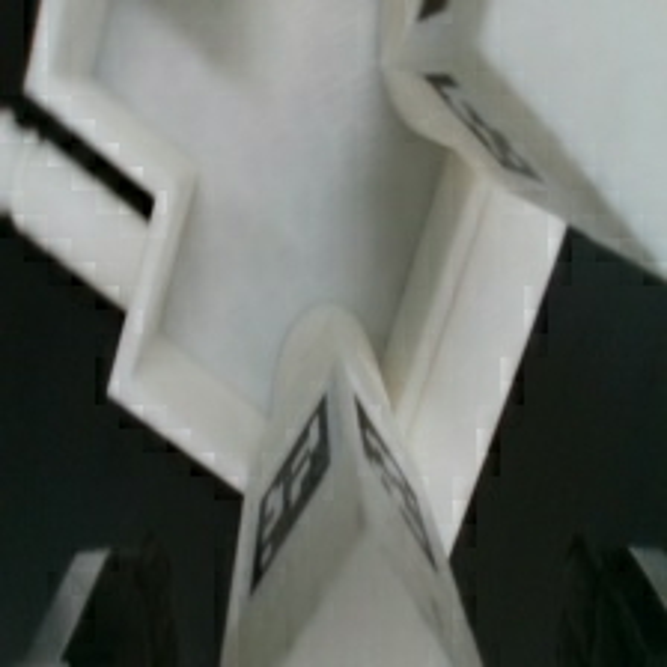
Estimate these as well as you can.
The camera depth at pixel (454, 421) is 0.13m.
Straight-line distance, pixel (46, 522) to pixel (483, 617): 0.15m.
Pixel (227, 332) sits 0.14m from the camera.
Going straight from pixel (567, 251) to pixel (340, 367) covers 0.09m.
Looking through the camera, pixel (46, 522) is about 0.15m away.
Going straight from pixel (239, 501) to pixel (454, 421) covers 0.07m.
Pixel (567, 251) lies at roughly 0.15m from the camera.
Ranking pixel (483, 617) and pixel (340, 367) by depth, the farther comes out as pixel (483, 617).
